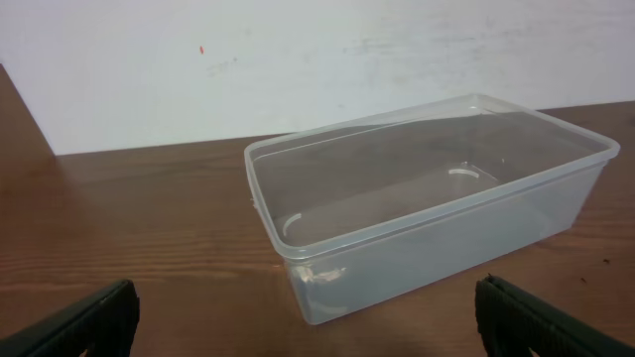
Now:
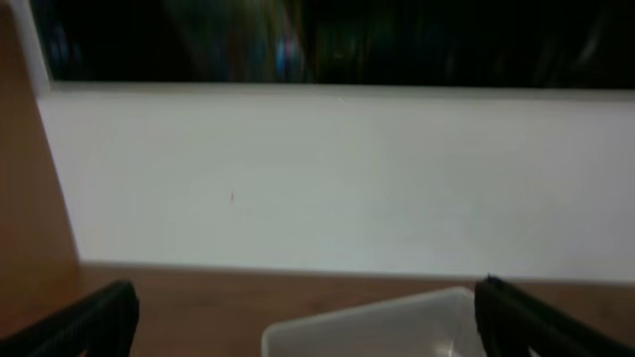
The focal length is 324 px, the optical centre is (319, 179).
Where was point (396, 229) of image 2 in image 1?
[393, 64]
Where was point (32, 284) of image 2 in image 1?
[3, 173]
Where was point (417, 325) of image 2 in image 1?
[424, 142]
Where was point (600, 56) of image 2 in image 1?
out of view
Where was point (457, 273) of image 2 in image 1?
[466, 111]
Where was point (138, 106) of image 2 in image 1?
out of view
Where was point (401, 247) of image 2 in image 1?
[400, 87]
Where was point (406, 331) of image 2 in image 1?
[412, 150]
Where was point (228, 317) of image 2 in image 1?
[217, 174]
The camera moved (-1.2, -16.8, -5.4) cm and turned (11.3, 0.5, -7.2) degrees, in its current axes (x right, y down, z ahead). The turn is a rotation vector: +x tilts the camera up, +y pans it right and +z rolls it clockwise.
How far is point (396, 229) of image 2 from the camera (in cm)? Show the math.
Match in image 1: (393, 64)
Lens distortion: small
Without the rotation = (393, 64) rotated by (-11.3, -0.5, 7.2) degrees = (396, 141)
Parallax in y = 141 - 229 = -88 px
Pixels from centre = 141 - 179 = -38 px
Depth = (focal length * move down - pixels from centre * move ahead) / parallax = (324 * (-16.8) - (-38) * (-5.4)) / (-88) = (-5443.2 - 205.2) / (-88) = -5648.4 / (-88) = 64.2 cm
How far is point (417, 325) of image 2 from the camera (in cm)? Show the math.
Match in image 1: (424, 142)
Lens distortion: small
Without the rotation = (424, 142) rotated by (-11.3, -0.5, 7.2) degrees = (421, 219)
Parallax in y = 219 - 325 = -106 px
Pixels from centre = 219 - 179 = 40 px
Depth = (focal length * move down - pixels from centre * move ahead) / parallax = (324 * (-16.8) - 40 * (-5.4)) / (-106) = (-5443.2 - (-216)) / (-106) = -5227.2 / (-106) = 49.3 cm
